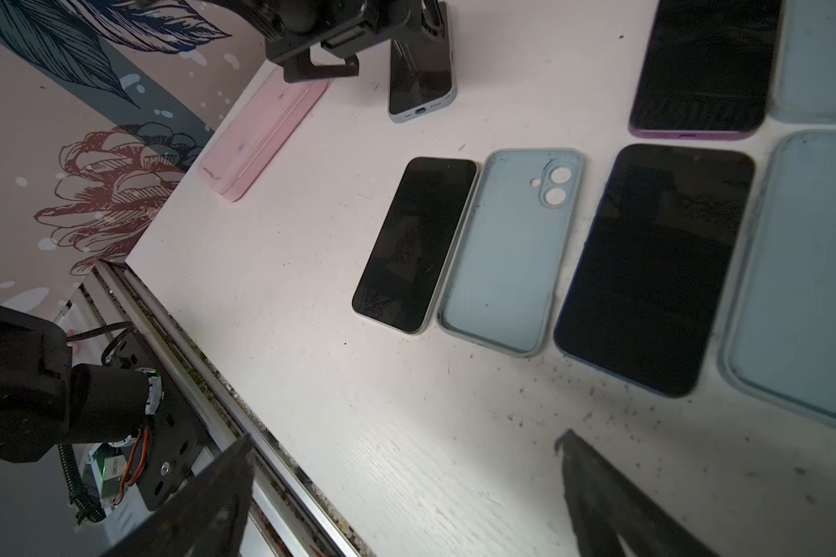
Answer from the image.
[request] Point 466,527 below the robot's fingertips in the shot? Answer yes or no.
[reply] Yes.
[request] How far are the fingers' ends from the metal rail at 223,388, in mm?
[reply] Approximately 286 millimeters.
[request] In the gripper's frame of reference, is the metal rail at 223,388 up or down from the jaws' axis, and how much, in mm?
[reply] The up/down move of the end effector in its own frame that lines it up with the metal rail at 223,388 is 144 millimeters down.
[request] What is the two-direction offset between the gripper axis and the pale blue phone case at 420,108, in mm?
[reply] You'd move 10 millimeters to the right and 87 millimeters up.
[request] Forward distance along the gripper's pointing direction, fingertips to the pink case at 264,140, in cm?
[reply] 35.6 centimeters forward.
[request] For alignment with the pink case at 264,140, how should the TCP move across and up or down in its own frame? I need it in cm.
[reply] In gripper coordinates, pointing the fingers straight at the pink case at 264,140 calls for a shift of 18.4 centimeters to the left and 5.4 centimeters up.
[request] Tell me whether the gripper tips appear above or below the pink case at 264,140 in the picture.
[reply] In the picture, the gripper tips are below the pink case at 264,140.
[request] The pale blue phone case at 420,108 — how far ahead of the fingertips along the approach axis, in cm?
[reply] About 29.6 centimeters along the axis.
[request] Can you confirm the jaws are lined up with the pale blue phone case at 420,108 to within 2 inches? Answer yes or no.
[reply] no
